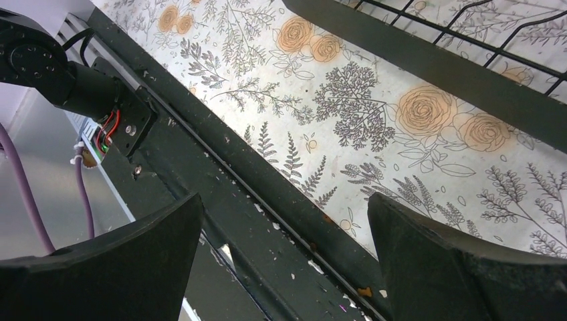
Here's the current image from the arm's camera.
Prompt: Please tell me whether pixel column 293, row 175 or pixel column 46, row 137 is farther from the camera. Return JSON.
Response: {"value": "pixel column 46, row 137"}

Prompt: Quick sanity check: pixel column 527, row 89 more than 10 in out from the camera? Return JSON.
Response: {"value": false}

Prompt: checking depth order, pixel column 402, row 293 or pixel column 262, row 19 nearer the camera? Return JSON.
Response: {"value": "pixel column 402, row 293"}

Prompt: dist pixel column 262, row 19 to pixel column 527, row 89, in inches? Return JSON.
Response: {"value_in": 10.1}

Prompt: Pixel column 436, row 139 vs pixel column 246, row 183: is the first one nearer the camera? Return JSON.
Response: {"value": true}

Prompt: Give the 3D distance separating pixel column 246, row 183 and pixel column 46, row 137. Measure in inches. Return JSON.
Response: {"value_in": 17.7}

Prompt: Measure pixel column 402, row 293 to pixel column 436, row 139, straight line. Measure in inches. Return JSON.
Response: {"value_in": 5.3}

